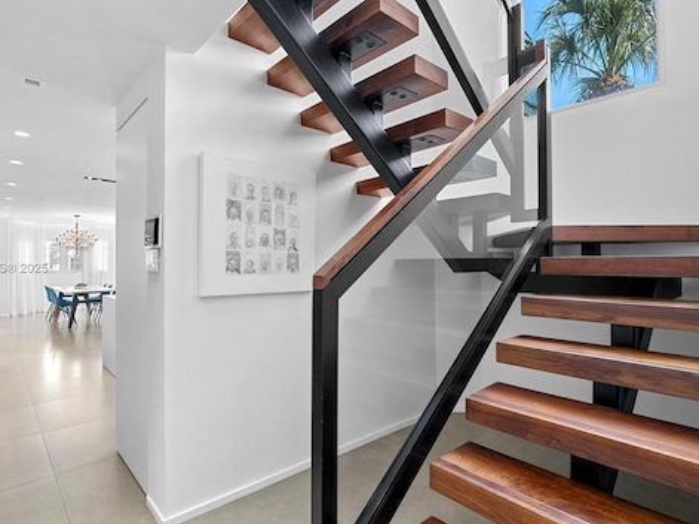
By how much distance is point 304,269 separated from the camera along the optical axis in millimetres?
2763

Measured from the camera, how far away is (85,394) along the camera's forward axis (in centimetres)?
426

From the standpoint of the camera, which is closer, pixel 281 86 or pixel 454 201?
pixel 454 201

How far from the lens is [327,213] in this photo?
294 cm

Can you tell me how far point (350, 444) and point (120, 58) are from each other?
2.33 meters

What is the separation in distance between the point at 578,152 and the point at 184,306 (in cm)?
310

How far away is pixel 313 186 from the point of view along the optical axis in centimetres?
282

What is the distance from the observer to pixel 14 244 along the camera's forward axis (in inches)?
417

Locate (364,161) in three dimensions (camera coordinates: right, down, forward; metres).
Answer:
(0.10, -0.71, 3.00)

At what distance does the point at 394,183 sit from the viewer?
8.23 ft

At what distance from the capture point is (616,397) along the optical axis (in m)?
1.65

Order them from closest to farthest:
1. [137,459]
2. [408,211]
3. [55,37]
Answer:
[408,211]
[55,37]
[137,459]

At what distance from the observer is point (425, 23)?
2371mm

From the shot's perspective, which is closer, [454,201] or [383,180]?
[454,201]

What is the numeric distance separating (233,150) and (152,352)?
4.03 ft

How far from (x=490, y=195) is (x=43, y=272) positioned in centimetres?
1278

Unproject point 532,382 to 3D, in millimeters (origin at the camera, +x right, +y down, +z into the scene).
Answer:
(1485, 985, 3523)

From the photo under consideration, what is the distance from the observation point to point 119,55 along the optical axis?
7.47 ft

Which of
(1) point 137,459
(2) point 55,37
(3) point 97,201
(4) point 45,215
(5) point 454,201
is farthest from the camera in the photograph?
(4) point 45,215

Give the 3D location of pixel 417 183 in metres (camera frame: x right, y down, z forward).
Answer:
(0.22, -0.26, 1.43)

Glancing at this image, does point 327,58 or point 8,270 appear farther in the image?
point 8,270

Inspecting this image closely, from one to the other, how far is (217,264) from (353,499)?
1.45 meters

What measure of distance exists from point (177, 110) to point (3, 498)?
242cm
